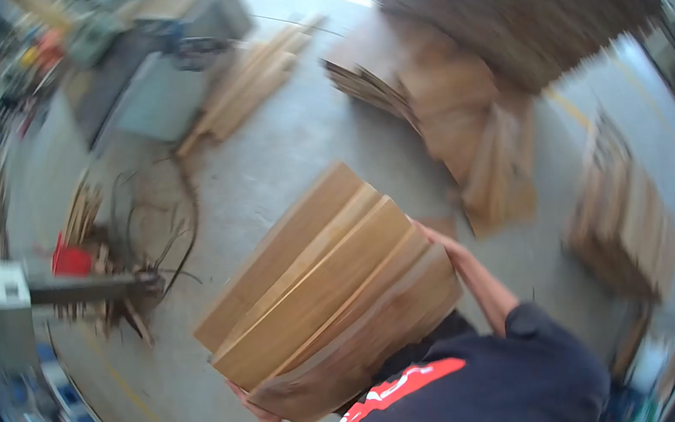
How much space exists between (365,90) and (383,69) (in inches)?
5.95

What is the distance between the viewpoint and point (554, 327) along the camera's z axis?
0.671 ft

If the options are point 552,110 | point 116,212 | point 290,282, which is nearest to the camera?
point 290,282

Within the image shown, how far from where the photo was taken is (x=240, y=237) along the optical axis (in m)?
1.454

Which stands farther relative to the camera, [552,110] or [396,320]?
[552,110]

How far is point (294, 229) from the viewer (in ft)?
1.637

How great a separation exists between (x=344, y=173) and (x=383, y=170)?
40.22 inches

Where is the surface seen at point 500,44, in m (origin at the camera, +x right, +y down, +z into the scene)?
(0.797, -0.809, 0.901)

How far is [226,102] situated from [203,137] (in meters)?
0.276

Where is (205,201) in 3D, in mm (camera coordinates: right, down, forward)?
(-825, -57, 1489)

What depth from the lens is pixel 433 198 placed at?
1454 mm

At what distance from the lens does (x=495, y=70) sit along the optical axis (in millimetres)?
988

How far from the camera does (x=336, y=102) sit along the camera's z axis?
147.0 cm

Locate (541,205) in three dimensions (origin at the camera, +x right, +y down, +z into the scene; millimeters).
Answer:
(1144, -22, 1149)

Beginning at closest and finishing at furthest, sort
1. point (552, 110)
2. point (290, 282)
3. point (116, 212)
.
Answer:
point (290, 282), point (552, 110), point (116, 212)

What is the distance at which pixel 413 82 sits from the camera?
3.524ft

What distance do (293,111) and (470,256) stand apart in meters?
1.353

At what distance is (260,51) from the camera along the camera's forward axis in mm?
1482

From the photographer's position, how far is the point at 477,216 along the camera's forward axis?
1.190 meters

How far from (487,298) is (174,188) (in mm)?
1798

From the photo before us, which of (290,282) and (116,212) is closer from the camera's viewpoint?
(290,282)

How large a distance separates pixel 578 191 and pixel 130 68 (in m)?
2.310
